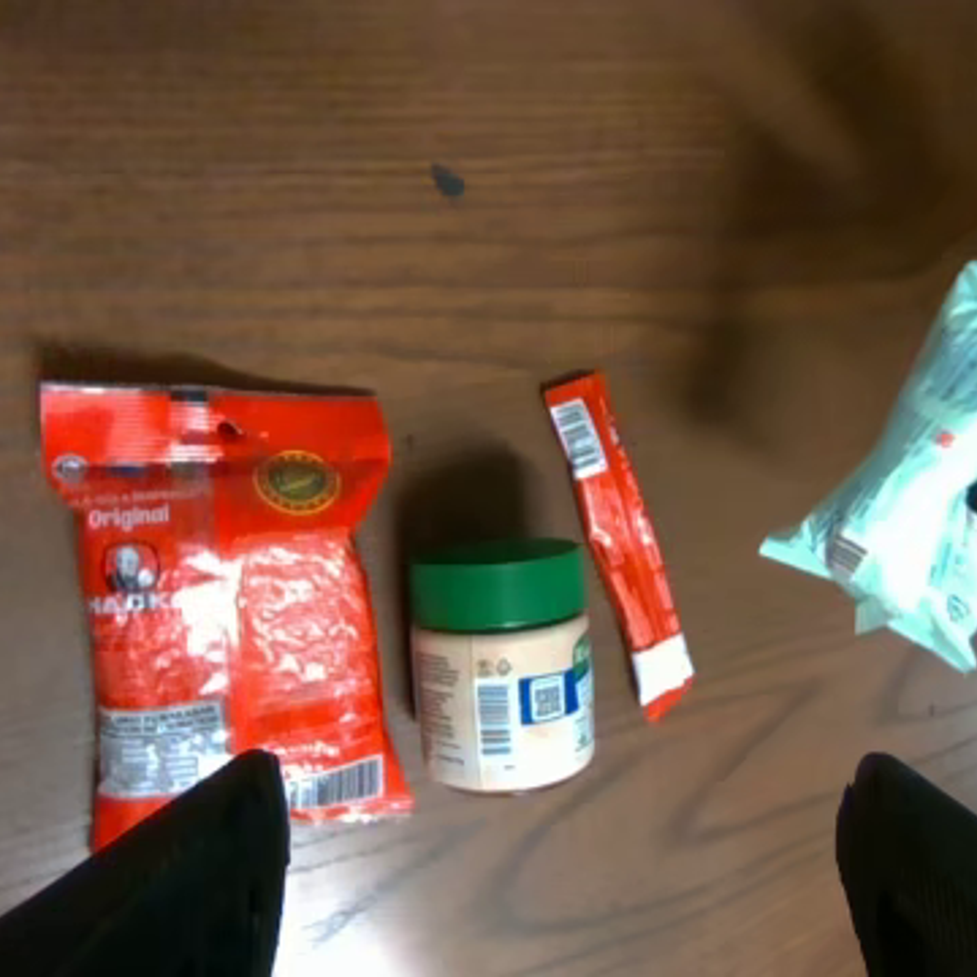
To widen the gap between the thin red crinkly packet near <215, 484> and the barcode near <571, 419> by moving only the barcode, should it be shoved left or right in the image? Answer: Right
Sweeping across the picture rightward, which of the barcode or the thin red crinkly packet near <215, 484> gets touched last? Answer: The barcode
